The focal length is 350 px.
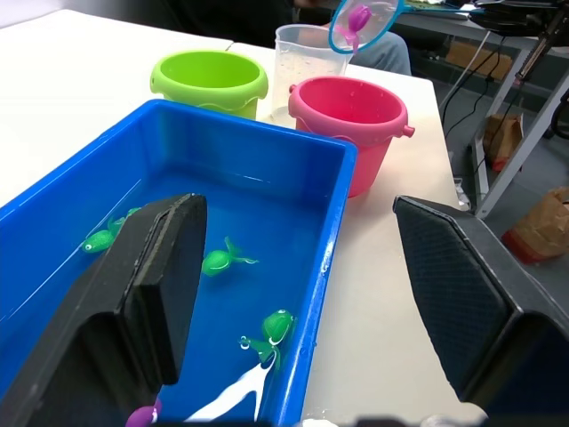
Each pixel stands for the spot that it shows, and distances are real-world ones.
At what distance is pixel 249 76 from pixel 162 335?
1.097 feet

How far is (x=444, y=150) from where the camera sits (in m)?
0.433

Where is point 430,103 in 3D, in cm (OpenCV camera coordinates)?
(23.5, -17.5, 54.8)

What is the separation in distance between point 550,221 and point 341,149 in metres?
1.324

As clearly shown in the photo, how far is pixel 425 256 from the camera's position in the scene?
8.0 centimetres

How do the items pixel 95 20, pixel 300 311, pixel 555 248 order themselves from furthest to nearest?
pixel 555 248
pixel 95 20
pixel 300 311

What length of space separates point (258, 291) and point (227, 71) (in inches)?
9.70

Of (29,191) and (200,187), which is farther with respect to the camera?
(200,187)

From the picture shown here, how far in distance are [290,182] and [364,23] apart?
198mm

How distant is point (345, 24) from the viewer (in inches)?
14.49

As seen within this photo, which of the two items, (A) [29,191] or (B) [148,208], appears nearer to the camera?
(B) [148,208]

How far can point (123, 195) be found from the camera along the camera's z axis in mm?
277

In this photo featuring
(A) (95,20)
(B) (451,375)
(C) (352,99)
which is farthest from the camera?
(A) (95,20)

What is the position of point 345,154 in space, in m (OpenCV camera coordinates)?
(0.047, -0.045, 0.262)

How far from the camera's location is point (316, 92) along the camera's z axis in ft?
1.123

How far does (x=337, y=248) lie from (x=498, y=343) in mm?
237

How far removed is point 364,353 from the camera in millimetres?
218

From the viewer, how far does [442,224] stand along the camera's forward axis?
0.072 m

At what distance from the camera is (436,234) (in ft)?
0.241

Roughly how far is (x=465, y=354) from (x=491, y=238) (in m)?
0.022

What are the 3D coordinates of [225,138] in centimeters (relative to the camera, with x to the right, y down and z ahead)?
(-4.8, -6.4, 29.4)

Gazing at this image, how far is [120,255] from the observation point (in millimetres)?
61

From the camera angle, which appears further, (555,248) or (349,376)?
(555,248)
